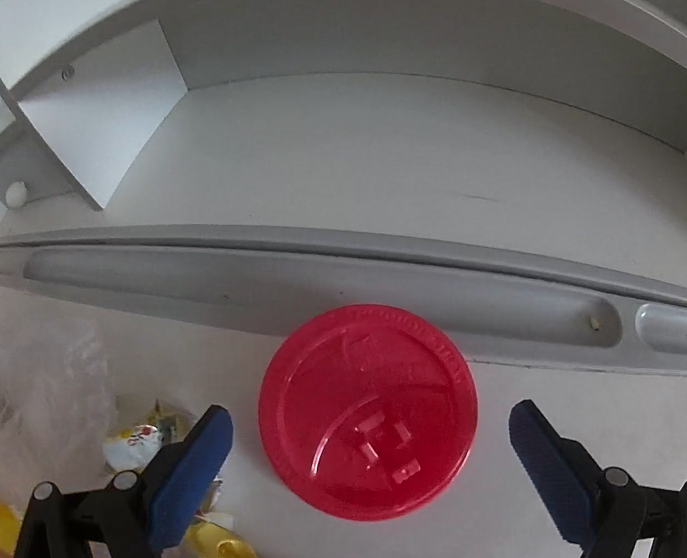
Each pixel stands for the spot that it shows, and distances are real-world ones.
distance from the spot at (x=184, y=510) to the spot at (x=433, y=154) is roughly 18.9 cm
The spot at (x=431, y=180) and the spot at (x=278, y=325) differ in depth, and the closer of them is the spot at (x=278, y=325).
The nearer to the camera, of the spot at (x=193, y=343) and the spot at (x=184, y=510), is the spot at (x=184, y=510).
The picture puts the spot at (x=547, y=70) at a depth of 19.4 cm.
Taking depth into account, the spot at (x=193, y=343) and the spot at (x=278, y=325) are 4.0 cm apart.
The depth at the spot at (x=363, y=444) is 9.2 cm.
